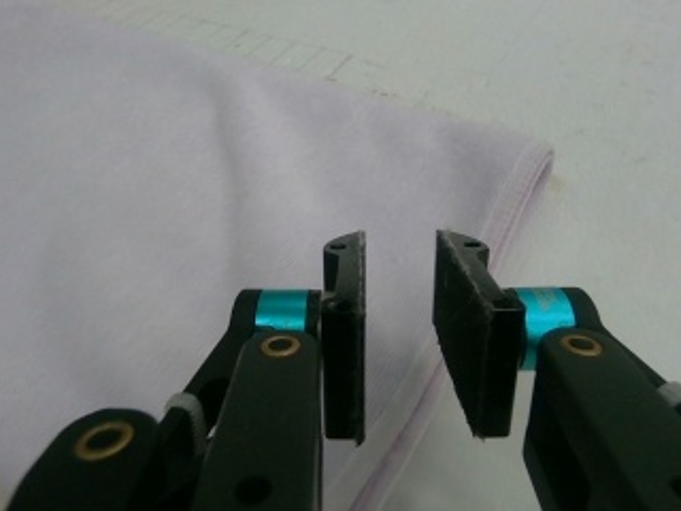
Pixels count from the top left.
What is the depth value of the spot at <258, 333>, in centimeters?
roughly 7.3 centimeters
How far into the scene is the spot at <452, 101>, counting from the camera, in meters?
roughly 0.217 meters
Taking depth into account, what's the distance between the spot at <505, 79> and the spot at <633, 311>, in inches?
roughly 5.1 inches
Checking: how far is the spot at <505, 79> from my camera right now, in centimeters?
roughly 22.1 centimeters
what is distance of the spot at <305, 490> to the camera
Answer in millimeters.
roughly 46 millimeters
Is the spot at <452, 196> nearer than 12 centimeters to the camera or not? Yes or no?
no
